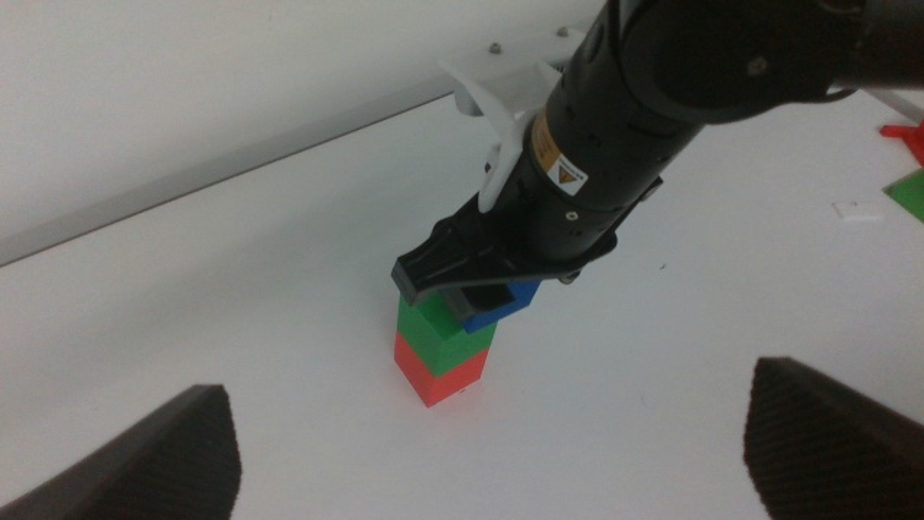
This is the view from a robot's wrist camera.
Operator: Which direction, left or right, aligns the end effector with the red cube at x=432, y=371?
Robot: The lateral correction needed for the red cube at x=432, y=371 is to the left.
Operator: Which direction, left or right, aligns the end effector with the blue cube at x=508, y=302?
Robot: The lateral correction needed for the blue cube at x=508, y=302 is to the right.
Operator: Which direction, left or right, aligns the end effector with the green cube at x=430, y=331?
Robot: The lateral correction needed for the green cube at x=430, y=331 is to the left.
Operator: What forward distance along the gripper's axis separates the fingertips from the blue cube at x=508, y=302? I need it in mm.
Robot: For the fingertips to be even with the blue cube at x=508, y=302, the arm must advance 229 mm.
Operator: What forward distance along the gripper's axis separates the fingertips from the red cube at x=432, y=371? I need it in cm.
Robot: The red cube at x=432, y=371 lies ahead of the gripper tips, along the gripper axis, by 29.0 cm.
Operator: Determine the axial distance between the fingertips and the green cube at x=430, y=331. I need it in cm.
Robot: In the gripper's forward direction, the gap from the tips to the green cube at x=430, y=331 measures 27.7 cm.
